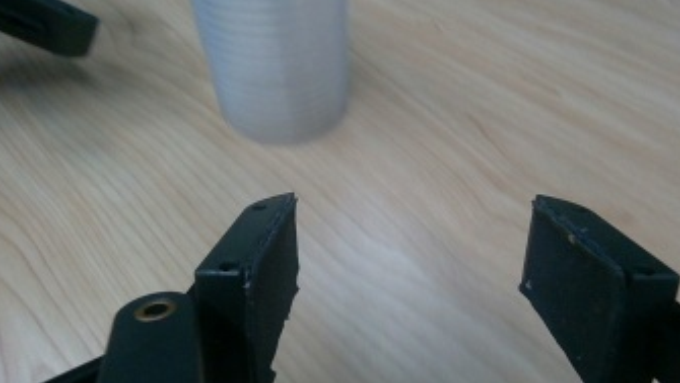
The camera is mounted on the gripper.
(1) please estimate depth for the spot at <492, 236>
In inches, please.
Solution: Depth: 7.7in.
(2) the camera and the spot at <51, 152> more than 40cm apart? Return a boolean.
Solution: false
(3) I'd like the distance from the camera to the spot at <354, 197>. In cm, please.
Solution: It's 21.0cm away.
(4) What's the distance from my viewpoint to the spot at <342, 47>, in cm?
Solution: Approximately 22.4cm.
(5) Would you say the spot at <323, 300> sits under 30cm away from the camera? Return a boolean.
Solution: true
